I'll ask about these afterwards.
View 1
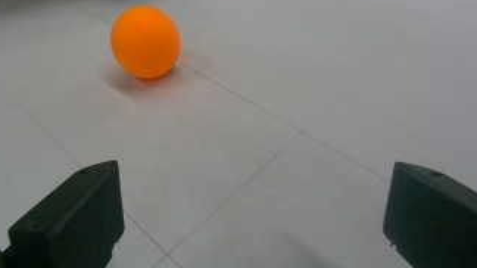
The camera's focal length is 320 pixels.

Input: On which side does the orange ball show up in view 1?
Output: left
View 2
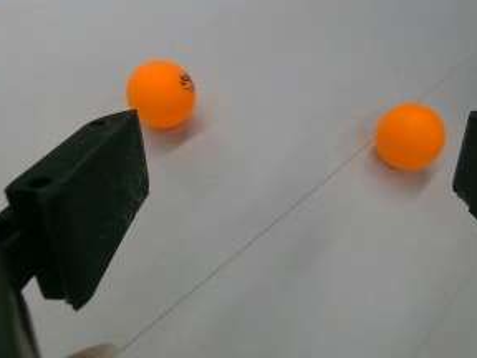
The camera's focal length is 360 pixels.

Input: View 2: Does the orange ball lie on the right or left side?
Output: right
